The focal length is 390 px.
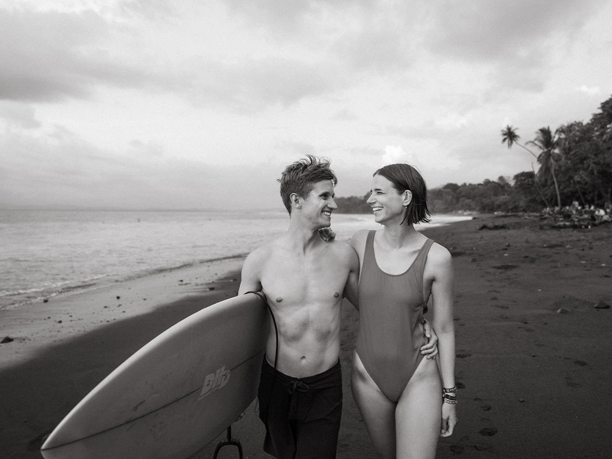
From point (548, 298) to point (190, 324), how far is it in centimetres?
578

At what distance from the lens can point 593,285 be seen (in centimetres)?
629

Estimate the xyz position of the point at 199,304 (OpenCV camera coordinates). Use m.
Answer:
(-2.07, 1.47, 7.65)

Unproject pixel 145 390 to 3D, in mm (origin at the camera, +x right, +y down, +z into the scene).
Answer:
(-795, 804, 1966)

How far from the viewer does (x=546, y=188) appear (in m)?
35.3

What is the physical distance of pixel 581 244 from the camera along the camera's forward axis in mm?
10973

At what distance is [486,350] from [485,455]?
175 centimetres

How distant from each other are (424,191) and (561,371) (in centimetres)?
275

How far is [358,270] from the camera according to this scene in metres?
2.36

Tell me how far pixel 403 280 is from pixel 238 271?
10.4 metres

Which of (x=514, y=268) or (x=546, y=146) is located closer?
(x=514, y=268)

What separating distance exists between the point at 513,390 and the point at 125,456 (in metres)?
3.08

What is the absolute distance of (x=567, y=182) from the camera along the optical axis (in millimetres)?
30910

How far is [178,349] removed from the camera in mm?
2065

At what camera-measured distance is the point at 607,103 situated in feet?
102

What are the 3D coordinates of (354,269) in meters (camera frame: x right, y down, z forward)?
(0.30, 0.25, 2.35)

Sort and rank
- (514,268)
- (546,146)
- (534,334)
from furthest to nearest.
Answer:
(546,146), (514,268), (534,334)

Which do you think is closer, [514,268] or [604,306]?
[604,306]

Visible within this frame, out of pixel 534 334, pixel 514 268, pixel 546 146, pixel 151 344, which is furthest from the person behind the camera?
pixel 546 146

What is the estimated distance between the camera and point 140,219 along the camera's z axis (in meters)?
64.5

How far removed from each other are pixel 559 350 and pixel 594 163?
99.1ft

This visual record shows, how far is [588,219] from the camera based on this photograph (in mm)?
17711

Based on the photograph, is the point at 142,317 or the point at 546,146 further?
the point at 546,146
